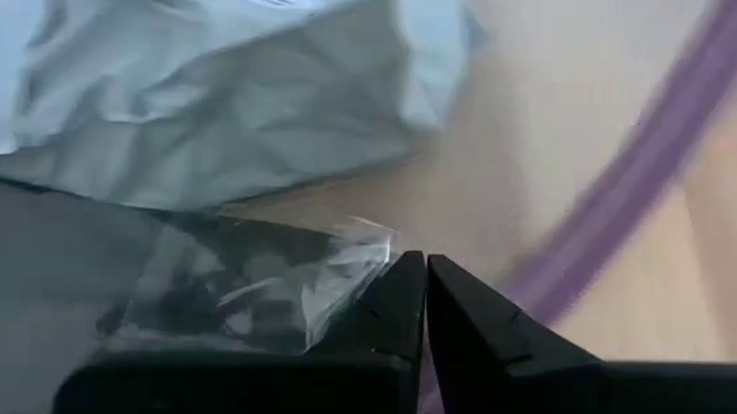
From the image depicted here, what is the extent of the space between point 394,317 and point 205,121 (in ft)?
0.32

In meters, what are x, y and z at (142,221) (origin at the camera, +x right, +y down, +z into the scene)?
(-0.069, 0.004, 0.135)

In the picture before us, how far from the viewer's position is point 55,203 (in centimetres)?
13.6

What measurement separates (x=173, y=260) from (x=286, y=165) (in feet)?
0.14

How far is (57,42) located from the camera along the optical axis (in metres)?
0.14

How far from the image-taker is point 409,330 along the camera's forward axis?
6.7 centimetres

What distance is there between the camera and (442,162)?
156mm

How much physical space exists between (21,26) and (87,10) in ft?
0.10

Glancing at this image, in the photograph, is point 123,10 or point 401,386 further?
point 123,10

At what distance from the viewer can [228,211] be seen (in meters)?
0.14

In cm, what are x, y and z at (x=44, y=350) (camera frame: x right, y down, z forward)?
(-8.4, 3.7, 11.6)

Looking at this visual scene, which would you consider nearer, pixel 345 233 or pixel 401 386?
pixel 401 386

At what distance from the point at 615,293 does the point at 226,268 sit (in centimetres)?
11.3

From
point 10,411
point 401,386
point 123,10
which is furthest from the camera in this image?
point 123,10

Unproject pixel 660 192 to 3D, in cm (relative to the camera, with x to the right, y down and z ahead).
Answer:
(9.9, -0.5, 14.6)

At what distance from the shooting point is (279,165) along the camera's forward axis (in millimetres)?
142

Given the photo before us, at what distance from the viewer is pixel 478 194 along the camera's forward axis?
0.492 ft

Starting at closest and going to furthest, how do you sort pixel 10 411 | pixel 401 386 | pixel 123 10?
pixel 401 386, pixel 10 411, pixel 123 10

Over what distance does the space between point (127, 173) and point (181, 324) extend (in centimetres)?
5.0

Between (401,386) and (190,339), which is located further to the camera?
(190,339)

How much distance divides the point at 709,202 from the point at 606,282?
0.05 m

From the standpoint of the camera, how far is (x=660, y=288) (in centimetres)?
12.5

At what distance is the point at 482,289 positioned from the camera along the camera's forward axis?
0.08 m
